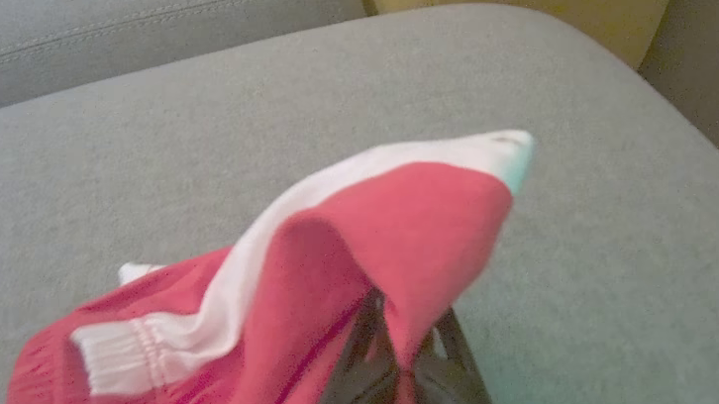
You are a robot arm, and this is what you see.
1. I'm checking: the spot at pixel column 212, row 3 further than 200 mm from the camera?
Yes
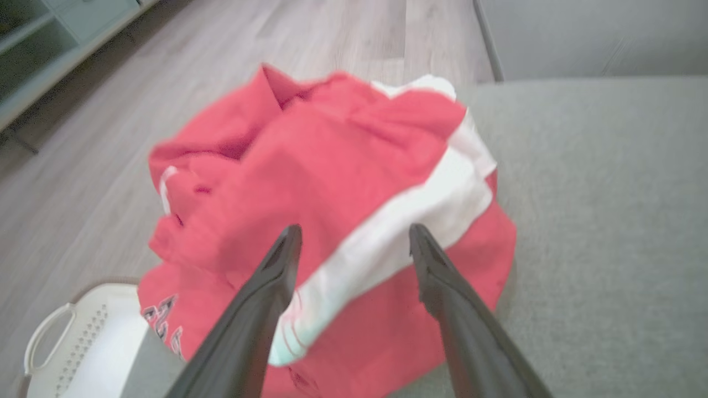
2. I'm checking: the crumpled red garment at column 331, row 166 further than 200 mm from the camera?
No
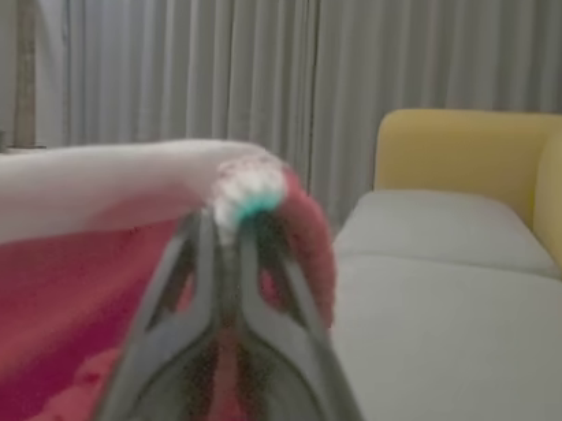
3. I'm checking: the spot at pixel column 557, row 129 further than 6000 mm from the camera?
No
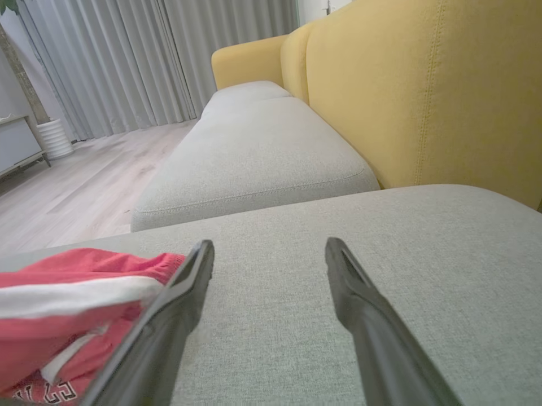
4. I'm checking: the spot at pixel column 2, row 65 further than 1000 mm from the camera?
Yes
